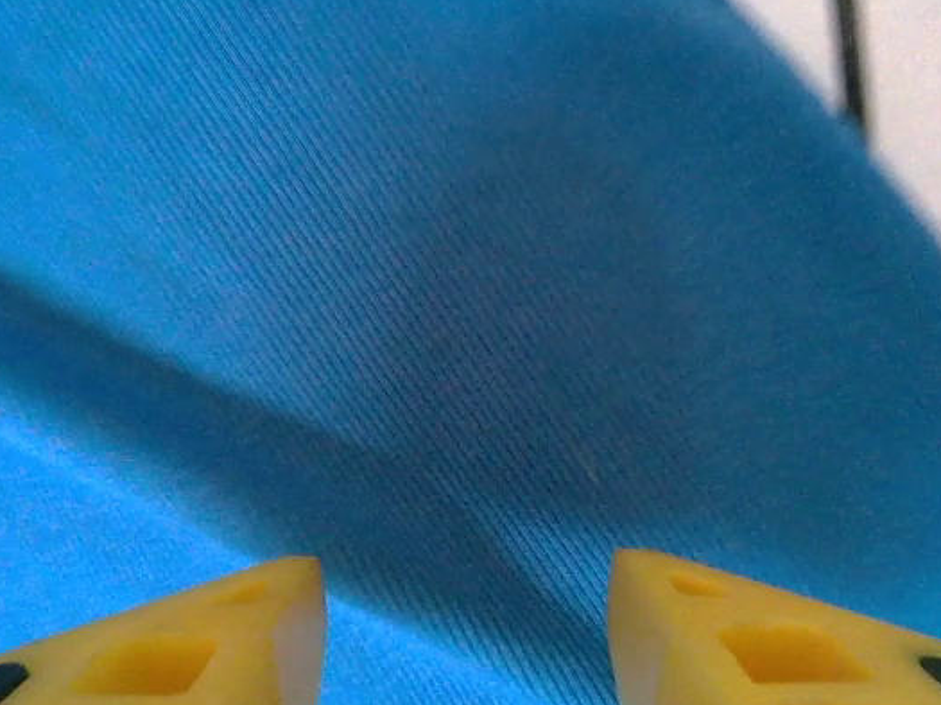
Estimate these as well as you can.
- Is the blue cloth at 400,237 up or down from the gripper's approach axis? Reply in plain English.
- To aim directly at the blue cloth at 400,237, the end effector must shift, in its own frame, up.
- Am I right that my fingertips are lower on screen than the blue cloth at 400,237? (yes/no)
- Yes.
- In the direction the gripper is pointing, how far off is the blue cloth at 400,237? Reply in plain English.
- The approach-axis offset between the TCP and the blue cloth at 400,237 is 0.040 metres.
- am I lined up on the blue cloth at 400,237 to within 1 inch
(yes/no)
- no
